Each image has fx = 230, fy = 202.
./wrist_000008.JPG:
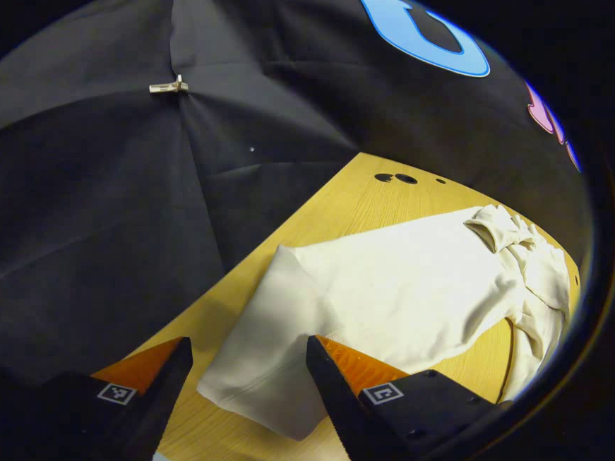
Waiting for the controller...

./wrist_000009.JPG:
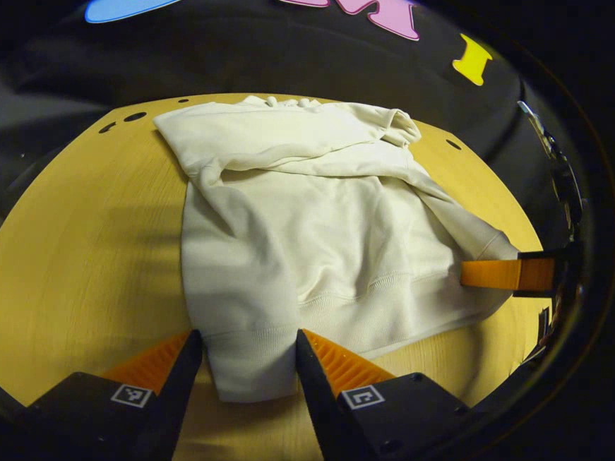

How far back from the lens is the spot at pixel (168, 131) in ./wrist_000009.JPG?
23.9 cm
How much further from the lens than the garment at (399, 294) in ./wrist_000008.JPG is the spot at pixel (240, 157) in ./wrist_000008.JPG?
29.6 cm
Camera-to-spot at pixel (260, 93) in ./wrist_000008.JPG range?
44.9 cm
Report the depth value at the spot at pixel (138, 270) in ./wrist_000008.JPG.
39.1 cm
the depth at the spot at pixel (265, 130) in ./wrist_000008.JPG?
50.1 cm
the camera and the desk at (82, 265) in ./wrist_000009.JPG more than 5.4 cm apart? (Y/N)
Y
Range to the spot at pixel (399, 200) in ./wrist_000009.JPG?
24.0 cm
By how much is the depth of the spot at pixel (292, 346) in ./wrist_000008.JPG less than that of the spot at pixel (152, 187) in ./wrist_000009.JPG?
4.7 cm
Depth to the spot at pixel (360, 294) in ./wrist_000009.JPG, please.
16.5 cm
